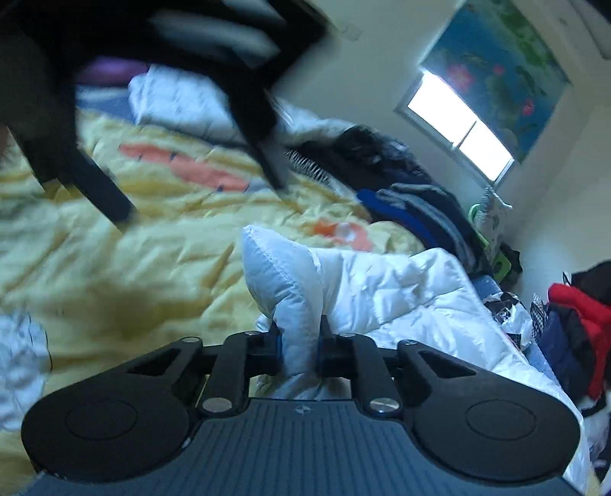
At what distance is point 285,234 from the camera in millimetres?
315

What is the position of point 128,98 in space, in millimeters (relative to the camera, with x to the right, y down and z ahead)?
(-414, -376, 510)

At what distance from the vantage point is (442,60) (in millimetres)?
1405

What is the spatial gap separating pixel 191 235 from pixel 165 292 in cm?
6.8

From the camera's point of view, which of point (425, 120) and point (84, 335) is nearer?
point (84, 335)

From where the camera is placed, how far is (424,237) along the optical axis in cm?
53.6

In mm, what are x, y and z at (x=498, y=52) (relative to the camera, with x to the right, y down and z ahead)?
(1441, -1488, 1286)

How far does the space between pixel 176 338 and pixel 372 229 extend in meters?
0.344

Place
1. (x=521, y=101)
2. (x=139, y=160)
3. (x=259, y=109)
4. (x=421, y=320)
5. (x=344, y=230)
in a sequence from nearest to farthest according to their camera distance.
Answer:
(x=259, y=109), (x=421, y=320), (x=139, y=160), (x=344, y=230), (x=521, y=101)

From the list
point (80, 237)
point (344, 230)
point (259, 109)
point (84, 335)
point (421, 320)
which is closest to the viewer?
point (259, 109)

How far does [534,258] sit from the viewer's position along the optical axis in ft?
5.931

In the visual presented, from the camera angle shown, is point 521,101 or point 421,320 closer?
point 421,320

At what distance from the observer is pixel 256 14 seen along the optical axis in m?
0.067

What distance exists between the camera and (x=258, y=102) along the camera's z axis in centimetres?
8.5

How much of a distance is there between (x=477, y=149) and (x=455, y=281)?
2.103 metres

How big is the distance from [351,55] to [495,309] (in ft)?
5.419

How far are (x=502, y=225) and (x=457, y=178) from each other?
0.494 meters

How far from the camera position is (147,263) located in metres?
0.182

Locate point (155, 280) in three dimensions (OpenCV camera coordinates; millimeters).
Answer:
(-99, 17, 176)

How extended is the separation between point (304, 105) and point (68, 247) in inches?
69.91

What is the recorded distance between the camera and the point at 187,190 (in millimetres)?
307

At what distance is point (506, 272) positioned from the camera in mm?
1765

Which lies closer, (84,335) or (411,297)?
(84,335)
